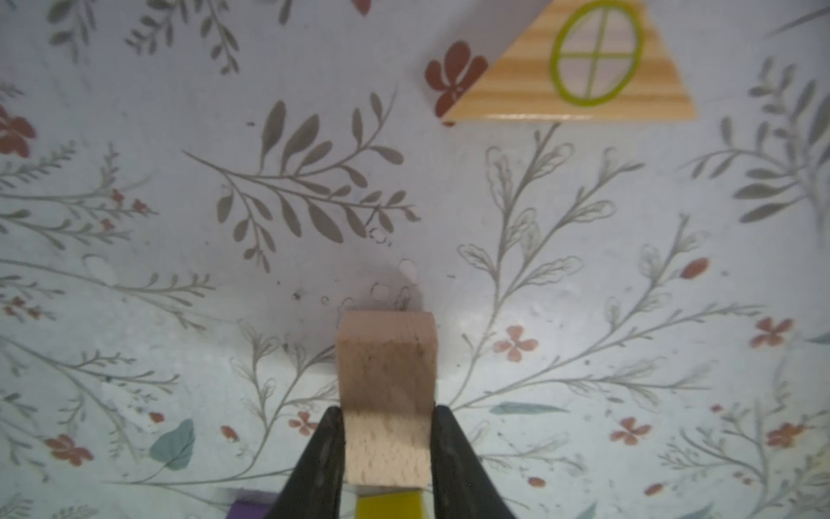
Prompt: Tell me if the grained triangle is further right than the fingers.
[A] Yes [B] No
Response: A

Prompt: Could you estimate how far the grained triangle is from the camera?
[A] 0.132 m [B] 0.042 m [C] 0.061 m [D] 0.090 m
Response: C

